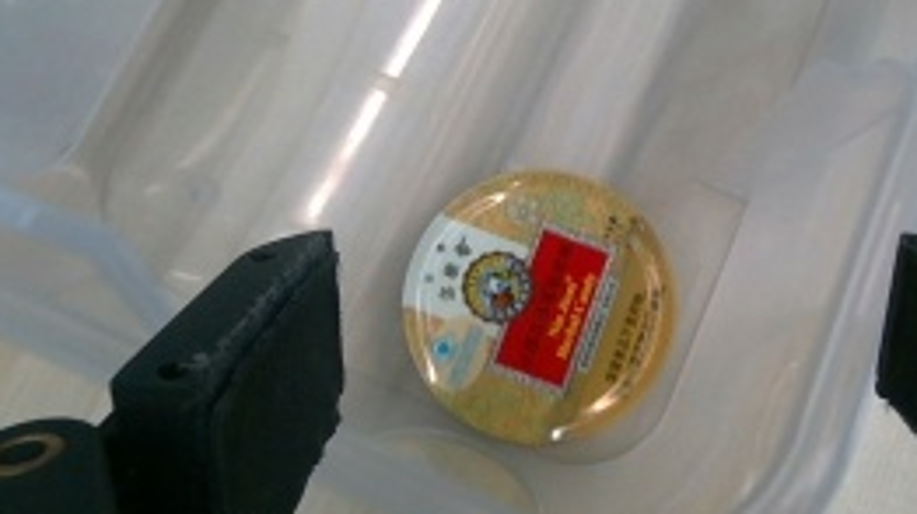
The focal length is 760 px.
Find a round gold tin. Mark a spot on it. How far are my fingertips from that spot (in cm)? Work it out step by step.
Where the fingertips would meet: at (611, 281), depth: about 11.4 cm
Round gold tin: at (540, 305), depth: about 19.3 cm
Forward = object depth - fingertip depth = 19.3 - 11.4 = 7.9 cm
Right of the fingertips: about -1.1 cm
Down from the fingertips: about 1.1 cm
Straight-line distance = sqrt(forward^2 + right^2 + down^2) = sqrt(7.9^2 + (-1.1)^2 + 1.1^2) = 8.1 cm
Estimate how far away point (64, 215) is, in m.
0.218
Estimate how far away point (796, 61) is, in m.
0.239
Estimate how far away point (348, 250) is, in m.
0.221
